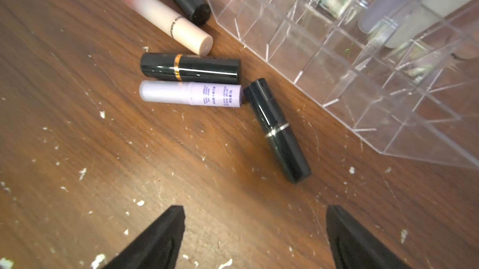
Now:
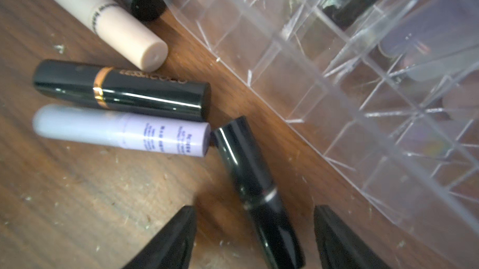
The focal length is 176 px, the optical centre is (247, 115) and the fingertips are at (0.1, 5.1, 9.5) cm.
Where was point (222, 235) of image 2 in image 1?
[253, 164]
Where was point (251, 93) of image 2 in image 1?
[268, 67]
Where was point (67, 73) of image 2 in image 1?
[158, 58]
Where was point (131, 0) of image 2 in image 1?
[192, 13]
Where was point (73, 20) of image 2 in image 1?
[154, 30]
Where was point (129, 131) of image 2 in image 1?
[194, 91]
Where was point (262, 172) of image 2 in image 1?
[277, 111]
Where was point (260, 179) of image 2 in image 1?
[275, 115]
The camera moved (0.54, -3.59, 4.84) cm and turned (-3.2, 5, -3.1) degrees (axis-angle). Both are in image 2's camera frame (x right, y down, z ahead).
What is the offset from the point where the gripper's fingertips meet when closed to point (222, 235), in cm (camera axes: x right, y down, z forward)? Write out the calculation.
In image 1: (253, 164)
Lens distortion: small
Corrected for the turn = (253, 164) rotated by (3.2, -5, 3.1) degrees = (235, 153)
Parallax in y = 153 − 235 = -82 px
Pixels from centre = 153 − 115 = 38 px
Depth = (focal length × move down − pixels from centre × move ahead) / parallax = (176 × (-3.59) − 38 × 4.84) / (-82) = (-631.84 − 183.92) / (-82) = -815.76 / (-82) = 9.9 cm
Right of the camera ≈ -1.4 cm
Down from the camera ≈ 6.4 cm
Offset = (right, down, depth) − fingertips = (-1.4, 6.4, 9.9) − (0.1, 5.1, 9.5) = (-1.5, 1.3, 0.4) cm
Would closing now pinch that exact spot? maybe
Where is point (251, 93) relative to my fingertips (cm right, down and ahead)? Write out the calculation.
In image 1: (268, 67)
Lens distortion: small, but non-square pixels can throw off triangulation
Depth ≈ 11.0 cm
Right of the camera = (x − centre x) × depth / focal length = (251 − 247) × 11.0 / 176 = 0.2 cm
Down from the camera = (y − centre y) × depth / focal length = (93 − 115) × 11.0 / 176 = -1.4 cm
Offset = (right, down, depth) − fingertips = (0.2, -1.4, 11.0) − (0.1, 5.1, 9.5) = (0.1, -6.5, 1.5) cm
Would closing now pinch that exact spot? no
